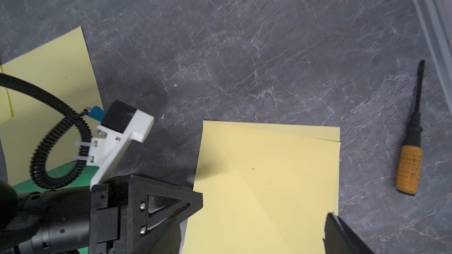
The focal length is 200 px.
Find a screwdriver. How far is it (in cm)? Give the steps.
Location: (409, 168)
Edge pixels: (405, 194), (424, 62)
Apparent size = sqrt((424 - 405)^2 + (194 - 62)^2) = 133 px
Real size ≈ 16.4 cm
Depth = focal length * real size / apparent size = 200 * 16.4 / 133 = 24.7 cm
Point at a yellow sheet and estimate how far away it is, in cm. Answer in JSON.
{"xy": [267, 178], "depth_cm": 27.4}
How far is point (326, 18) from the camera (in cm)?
27.9
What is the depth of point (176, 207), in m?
0.225
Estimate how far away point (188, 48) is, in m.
0.299
